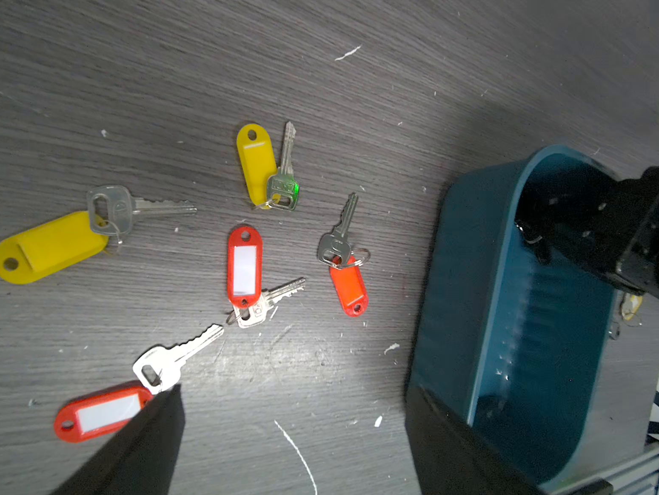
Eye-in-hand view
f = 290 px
So that the arms' paths don't cross, which object should the left-hand arm in the image handle, the red-tagged key @ (243,240) or the yellow-tagged key @ (36,252)?
Answer: The yellow-tagged key
After the yellow-tagged key @ (36,252) and the red-tagged key @ (243,240) trade places, the yellow-tagged key @ (36,252) ends up on which side of where it started in the image, left or right?
Answer: Right
